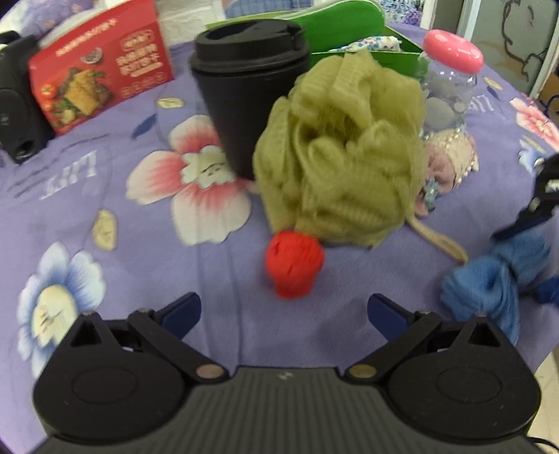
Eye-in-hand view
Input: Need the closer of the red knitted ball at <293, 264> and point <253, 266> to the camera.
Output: red knitted ball at <293, 264>
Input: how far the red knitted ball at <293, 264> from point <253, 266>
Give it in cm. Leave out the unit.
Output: 3.9
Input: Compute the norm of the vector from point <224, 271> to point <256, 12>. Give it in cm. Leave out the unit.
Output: 49.1
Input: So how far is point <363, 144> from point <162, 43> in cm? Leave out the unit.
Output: 36.5
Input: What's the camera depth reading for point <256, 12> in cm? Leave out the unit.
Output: 36.7
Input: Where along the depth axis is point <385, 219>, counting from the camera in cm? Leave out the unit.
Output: 14.0
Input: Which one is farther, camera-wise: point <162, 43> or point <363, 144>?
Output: point <162, 43>
